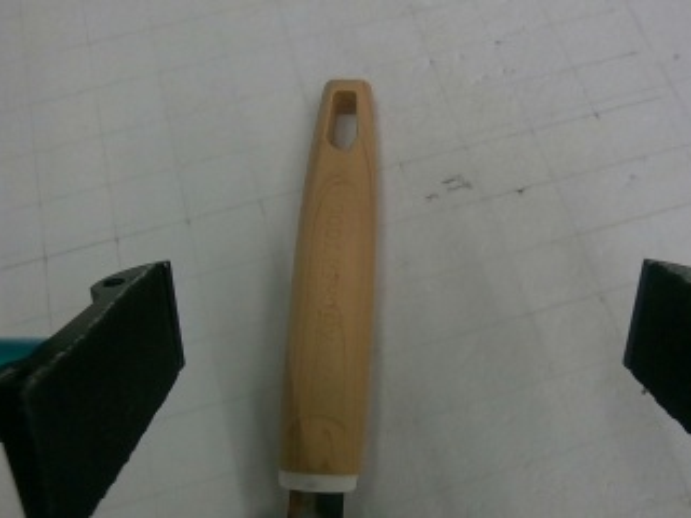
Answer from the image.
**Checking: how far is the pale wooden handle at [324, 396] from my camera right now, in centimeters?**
12 cm

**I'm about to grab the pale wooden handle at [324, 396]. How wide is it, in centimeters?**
2 cm

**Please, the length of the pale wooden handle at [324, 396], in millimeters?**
116 mm

